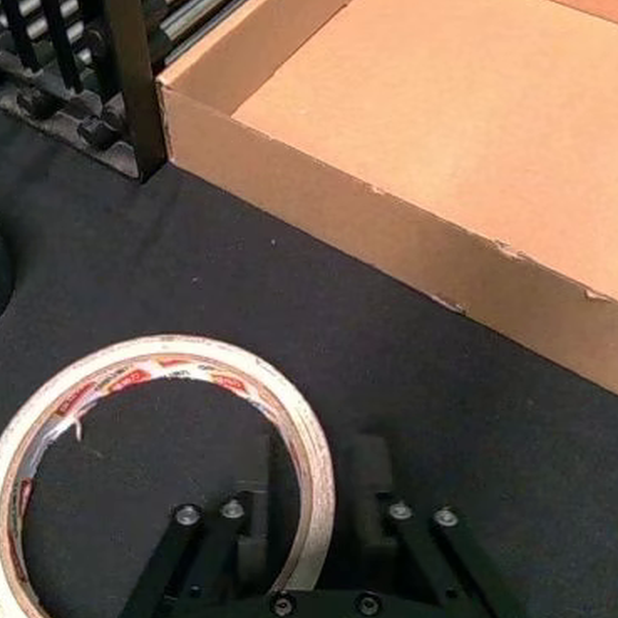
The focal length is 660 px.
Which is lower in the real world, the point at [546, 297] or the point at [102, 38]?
the point at [546, 297]
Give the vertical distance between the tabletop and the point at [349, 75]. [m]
0.000 m
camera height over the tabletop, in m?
0.183 m
